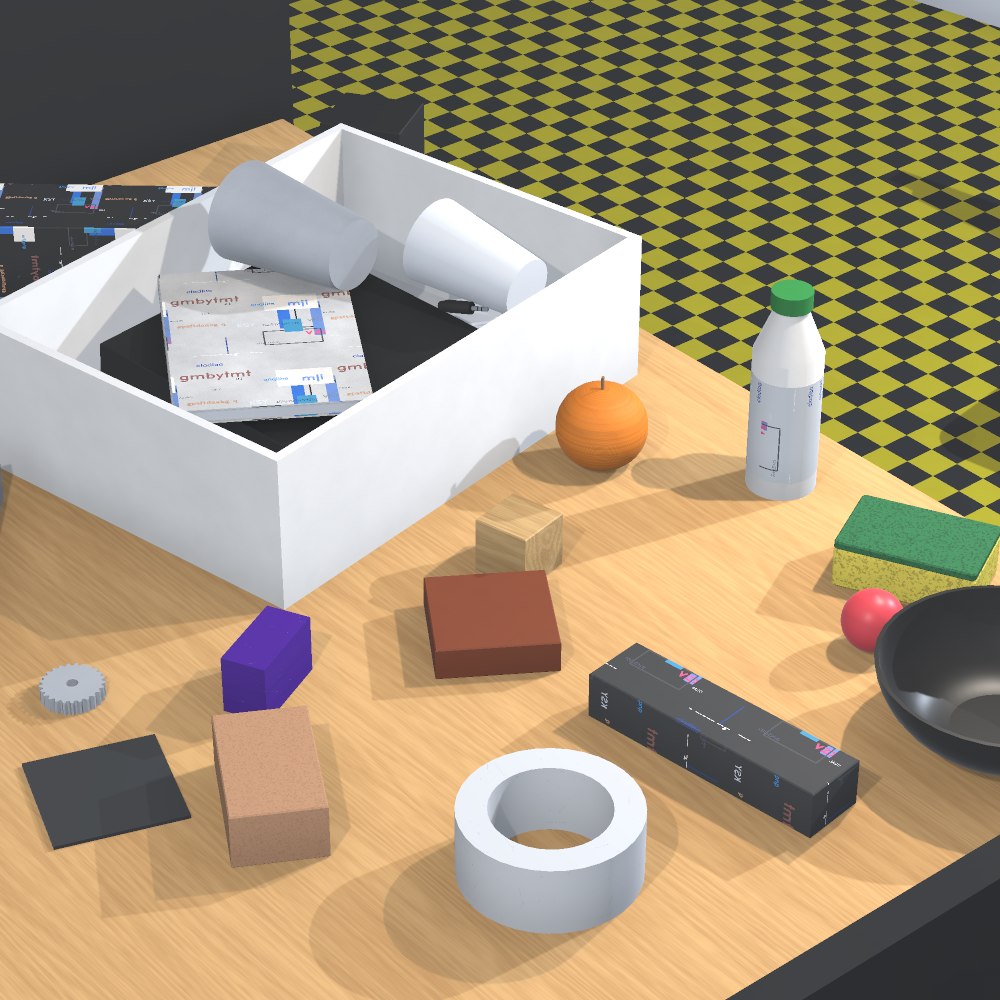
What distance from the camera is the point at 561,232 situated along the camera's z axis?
7.332 ft

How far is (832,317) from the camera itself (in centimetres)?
416.7

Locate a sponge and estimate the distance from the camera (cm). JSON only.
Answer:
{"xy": [912, 550], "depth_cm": 199.6}

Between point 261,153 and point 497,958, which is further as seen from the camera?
point 261,153

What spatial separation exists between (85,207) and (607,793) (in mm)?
806

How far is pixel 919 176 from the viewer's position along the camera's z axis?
14.859ft

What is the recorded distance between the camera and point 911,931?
48.64 inches

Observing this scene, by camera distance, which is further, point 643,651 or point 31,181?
point 31,181

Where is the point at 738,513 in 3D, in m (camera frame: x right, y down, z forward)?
(0.170, 0.010, 2.100)

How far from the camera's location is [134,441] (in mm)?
2027

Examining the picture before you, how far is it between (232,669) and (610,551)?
12.32 inches

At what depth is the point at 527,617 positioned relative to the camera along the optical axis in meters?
1.953

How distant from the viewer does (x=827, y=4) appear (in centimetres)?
506.5

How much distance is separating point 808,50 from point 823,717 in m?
3.151

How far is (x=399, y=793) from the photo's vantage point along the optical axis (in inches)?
72.32

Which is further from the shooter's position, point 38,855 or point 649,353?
point 649,353

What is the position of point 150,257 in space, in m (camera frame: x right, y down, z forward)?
(-0.263, -0.182, 2.215)

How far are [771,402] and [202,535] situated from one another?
409mm
